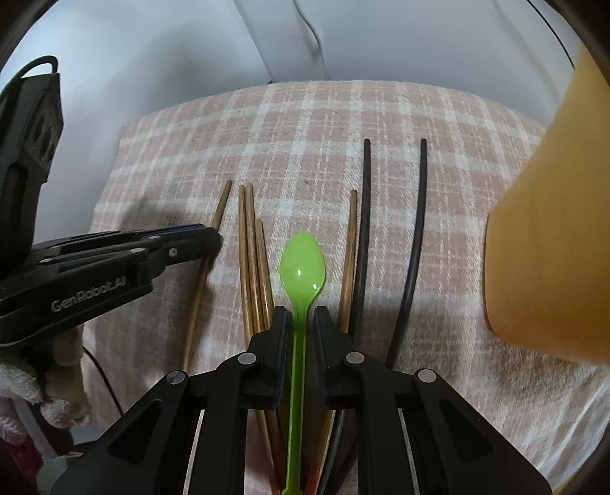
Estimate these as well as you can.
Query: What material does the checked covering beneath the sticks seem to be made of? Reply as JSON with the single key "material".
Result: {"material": "fabric"}
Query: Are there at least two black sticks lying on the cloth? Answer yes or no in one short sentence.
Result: Yes, there are two black sticks on the cloth.
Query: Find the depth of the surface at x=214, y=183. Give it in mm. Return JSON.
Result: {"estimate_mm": 163}
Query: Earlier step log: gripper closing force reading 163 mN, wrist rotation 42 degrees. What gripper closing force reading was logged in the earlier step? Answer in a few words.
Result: 163 mN
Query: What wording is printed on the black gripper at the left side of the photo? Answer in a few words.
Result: GenRobot.AI
